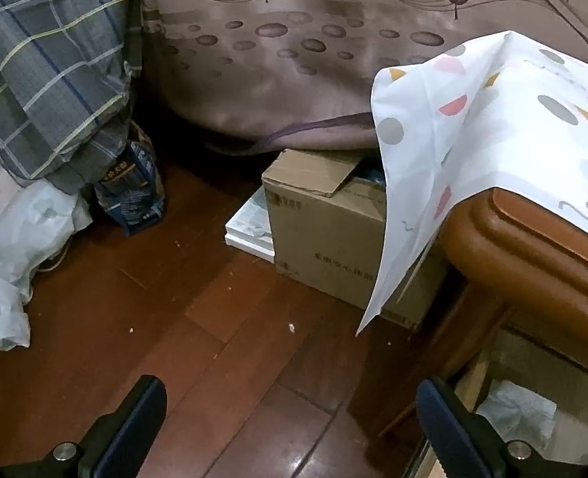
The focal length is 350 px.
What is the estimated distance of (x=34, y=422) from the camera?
472mm

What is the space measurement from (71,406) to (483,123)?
0.735 metres

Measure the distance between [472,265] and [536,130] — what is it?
0.306 feet

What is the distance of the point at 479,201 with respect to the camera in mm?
115

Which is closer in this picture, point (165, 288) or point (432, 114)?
point (432, 114)

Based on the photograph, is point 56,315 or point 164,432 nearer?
point 164,432

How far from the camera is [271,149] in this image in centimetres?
58.2

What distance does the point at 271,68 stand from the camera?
53.4 centimetres

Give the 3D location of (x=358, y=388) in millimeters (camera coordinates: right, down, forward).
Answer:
(107, 241, 518)

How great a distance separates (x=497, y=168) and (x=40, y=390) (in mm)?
799

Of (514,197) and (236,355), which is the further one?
(236,355)

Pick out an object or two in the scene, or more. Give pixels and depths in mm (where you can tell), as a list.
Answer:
- wooden floor [159,318]: 625 mm
- curtain [321,27]: 446 mm
- cardboard box [327,223]: 501 mm
- patterned cloth [489,139]: 141 mm
- open drawer [534,441]

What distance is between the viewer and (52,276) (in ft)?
2.346

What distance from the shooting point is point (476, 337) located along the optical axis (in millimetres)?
184

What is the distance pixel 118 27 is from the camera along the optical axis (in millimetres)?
572

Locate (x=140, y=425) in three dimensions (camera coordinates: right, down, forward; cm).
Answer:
(-4.4, 5.1, 8.0)

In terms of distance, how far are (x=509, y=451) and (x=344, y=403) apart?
49.1 centimetres

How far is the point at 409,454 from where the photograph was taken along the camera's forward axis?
0.438 metres
